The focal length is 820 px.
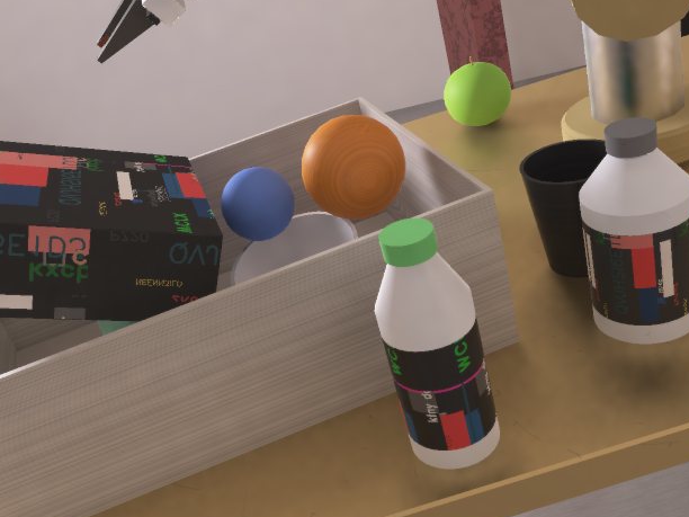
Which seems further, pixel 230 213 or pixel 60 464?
pixel 230 213

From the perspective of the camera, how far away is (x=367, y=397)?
1.843ft

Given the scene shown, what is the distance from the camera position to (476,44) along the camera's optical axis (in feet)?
8.189

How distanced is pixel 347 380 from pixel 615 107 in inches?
15.13

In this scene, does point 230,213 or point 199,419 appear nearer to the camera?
point 199,419

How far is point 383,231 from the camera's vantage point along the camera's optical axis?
0.451 metres

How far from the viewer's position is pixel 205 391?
20.49 inches

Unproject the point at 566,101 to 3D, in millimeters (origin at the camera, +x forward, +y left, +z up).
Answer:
(932, -249, 176)

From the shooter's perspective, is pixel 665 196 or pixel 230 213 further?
pixel 230 213

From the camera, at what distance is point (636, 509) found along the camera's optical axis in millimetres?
1485

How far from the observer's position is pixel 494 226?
53.7 centimetres

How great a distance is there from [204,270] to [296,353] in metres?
0.080

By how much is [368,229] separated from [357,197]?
193 mm

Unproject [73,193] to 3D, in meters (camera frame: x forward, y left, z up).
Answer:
(0.553, 0.185, 0.045)

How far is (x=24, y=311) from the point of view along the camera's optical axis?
50.1 cm

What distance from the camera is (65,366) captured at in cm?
48.4

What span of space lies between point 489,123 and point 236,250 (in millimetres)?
337

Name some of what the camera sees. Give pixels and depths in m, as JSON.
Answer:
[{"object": "bottle", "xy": [435, 349], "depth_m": 0.449}, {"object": "box", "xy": [87, 235], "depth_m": 0.496}, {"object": "ball", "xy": [258, 204], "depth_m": 0.601}]
